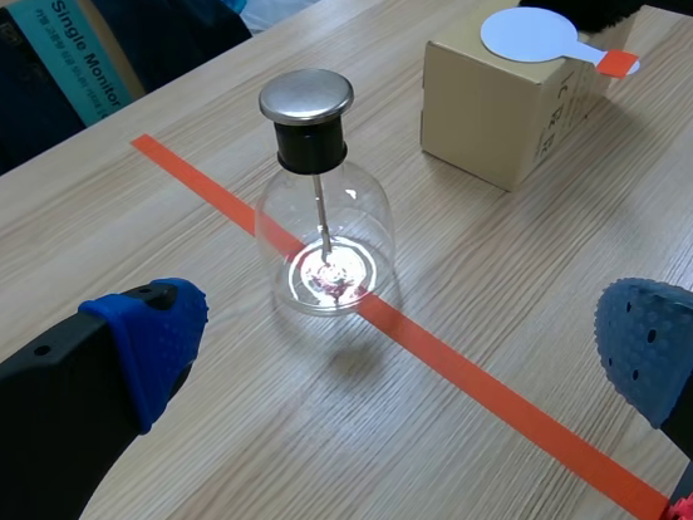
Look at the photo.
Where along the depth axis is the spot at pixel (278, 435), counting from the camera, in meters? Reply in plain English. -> Maybe 0.303 m.
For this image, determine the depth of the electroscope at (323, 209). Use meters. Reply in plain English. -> 0.296 m from the camera.
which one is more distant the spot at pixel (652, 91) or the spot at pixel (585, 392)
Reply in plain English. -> The spot at pixel (652, 91).
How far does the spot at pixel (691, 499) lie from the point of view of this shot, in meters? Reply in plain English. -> I'd say 0.243 m.
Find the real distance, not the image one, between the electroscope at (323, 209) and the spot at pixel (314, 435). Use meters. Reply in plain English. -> Straight line: 0.138 m.
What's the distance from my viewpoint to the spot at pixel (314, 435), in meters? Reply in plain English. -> Looks like 0.300 m.
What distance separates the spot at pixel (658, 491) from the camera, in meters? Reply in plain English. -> 0.259 m, roughly.
